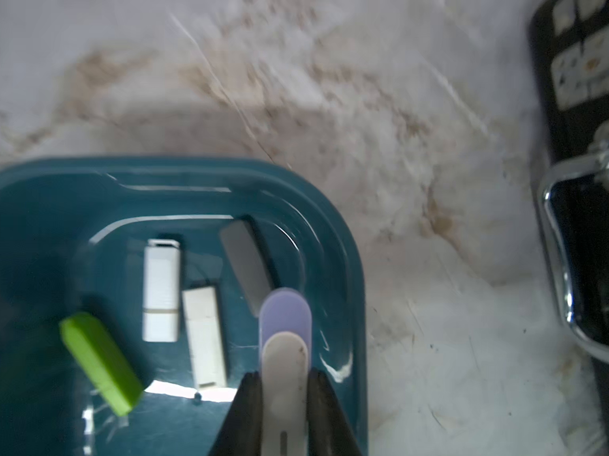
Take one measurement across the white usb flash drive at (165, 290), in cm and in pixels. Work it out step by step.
Physical size ≈ 2.1 cm
Edges: (143, 290), (179, 291)
Size in the image = √((179 - 143)² + (291 - 290)²) = 36 px
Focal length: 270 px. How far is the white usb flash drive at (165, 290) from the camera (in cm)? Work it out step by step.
Distance from the camera = focal length × physical size / size in the image = 270 × 2.1 / 36 = 15.8 cm
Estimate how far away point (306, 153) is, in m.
0.17
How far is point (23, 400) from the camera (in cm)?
12.1
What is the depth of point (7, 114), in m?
0.16
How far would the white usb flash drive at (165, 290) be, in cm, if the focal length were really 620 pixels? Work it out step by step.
Distance from the camera = focal length × physical size / size in the image = 620 × 2.1 / 36 = 36.2 cm
